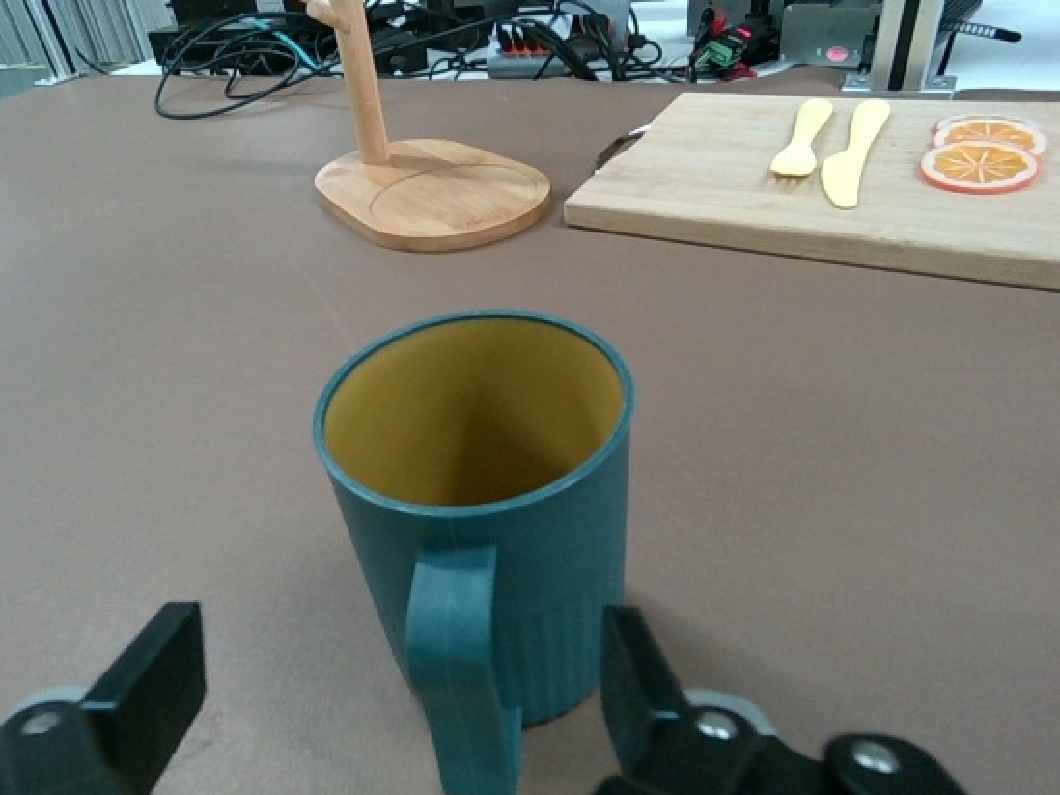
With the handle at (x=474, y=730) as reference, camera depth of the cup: farther.
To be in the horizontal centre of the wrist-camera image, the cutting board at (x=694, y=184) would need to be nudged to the left.
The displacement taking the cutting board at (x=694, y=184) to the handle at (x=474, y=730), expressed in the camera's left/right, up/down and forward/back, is 15 cm to the left, 20 cm down and 31 cm back.
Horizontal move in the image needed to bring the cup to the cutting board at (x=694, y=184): right.
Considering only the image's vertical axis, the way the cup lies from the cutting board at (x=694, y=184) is down.
